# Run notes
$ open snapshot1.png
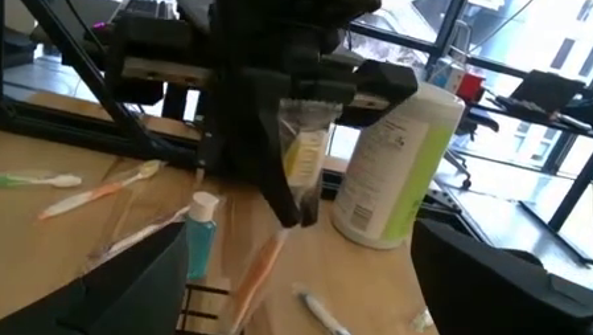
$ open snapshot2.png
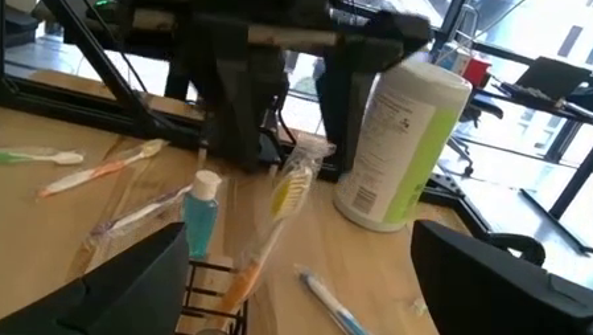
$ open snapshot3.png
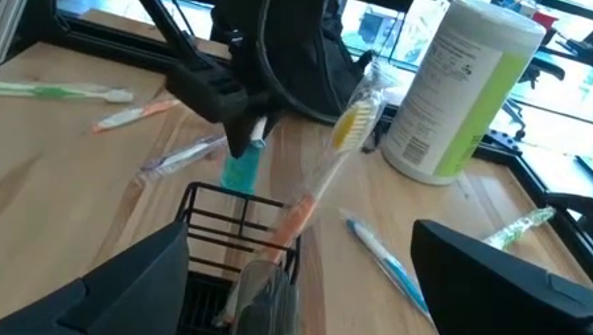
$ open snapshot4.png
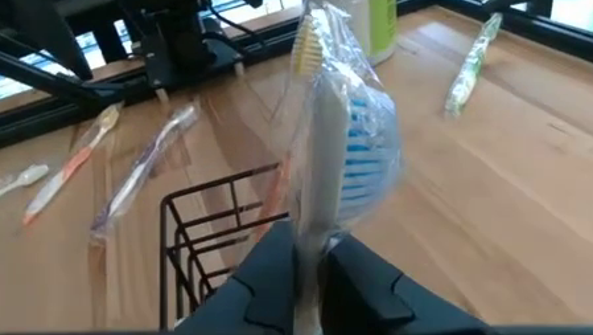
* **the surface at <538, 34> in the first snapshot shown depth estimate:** 12.4 feet
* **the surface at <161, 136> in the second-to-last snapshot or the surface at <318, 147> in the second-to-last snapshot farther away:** the surface at <318, 147> in the second-to-last snapshot
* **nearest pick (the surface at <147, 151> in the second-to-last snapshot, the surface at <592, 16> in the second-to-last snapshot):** the surface at <147, 151> in the second-to-last snapshot
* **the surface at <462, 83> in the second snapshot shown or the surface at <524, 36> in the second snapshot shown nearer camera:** the surface at <462, 83> in the second snapshot shown
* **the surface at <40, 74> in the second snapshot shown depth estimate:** 2.2 feet
